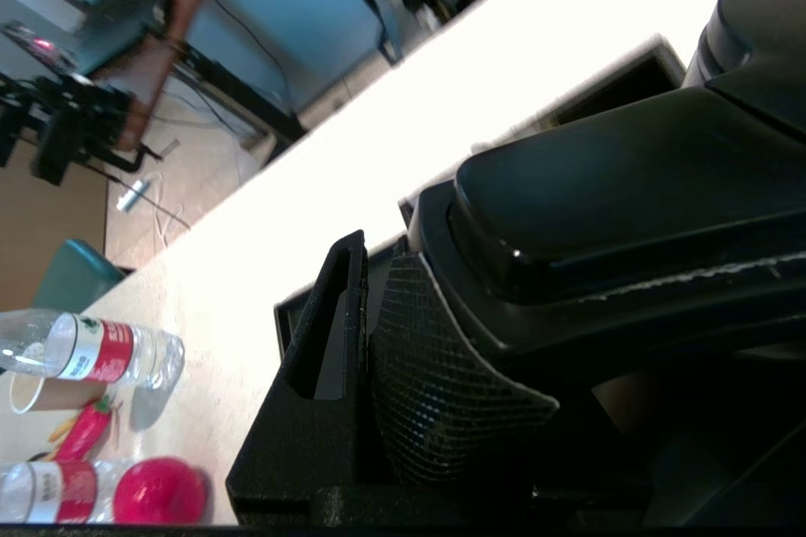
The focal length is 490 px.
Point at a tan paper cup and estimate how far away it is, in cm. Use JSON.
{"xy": [38, 394], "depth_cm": 54.1}
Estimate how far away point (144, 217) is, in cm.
252.6
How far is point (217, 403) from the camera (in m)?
0.506
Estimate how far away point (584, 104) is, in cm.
26.2
